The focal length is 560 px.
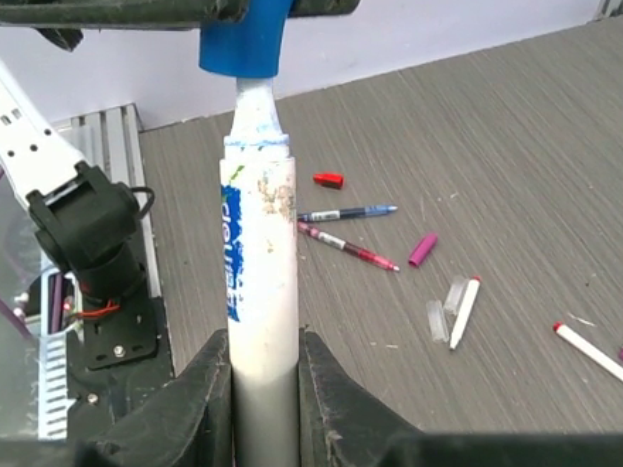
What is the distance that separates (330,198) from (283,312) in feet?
1.741

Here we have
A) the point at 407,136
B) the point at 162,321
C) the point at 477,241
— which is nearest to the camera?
the point at 162,321

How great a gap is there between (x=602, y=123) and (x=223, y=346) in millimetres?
689

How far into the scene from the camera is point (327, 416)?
0.278ft

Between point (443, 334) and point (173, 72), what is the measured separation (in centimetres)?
51.1

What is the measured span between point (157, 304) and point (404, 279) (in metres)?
0.248

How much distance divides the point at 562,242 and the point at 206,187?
0.394 meters

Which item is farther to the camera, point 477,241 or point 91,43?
point 91,43

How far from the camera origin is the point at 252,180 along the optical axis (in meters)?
0.103

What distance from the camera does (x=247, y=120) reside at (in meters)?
0.102

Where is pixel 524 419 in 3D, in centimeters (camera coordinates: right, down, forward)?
(17.5, 15.3, 46.0)

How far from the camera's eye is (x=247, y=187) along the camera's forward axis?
10.3 centimetres

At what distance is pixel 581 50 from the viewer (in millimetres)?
789

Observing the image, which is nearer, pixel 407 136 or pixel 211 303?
pixel 211 303

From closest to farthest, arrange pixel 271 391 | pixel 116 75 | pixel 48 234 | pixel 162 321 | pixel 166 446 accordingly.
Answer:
pixel 166 446, pixel 271 391, pixel 48 234, pixel 162 321, pixel 116 75

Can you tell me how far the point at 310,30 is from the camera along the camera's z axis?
2.543 feet

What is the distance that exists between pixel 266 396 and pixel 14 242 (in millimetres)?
612

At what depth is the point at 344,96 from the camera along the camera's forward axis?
75.8cm

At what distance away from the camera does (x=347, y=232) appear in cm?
60.3

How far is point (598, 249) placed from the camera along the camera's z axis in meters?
0.567

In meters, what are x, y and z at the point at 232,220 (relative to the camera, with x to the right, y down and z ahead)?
(-0.015, -0.003, 0.106)

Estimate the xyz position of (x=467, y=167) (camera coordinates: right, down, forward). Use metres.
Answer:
(0.178, -0.074, 0.655)

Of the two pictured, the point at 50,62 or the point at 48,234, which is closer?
the point at 48,234
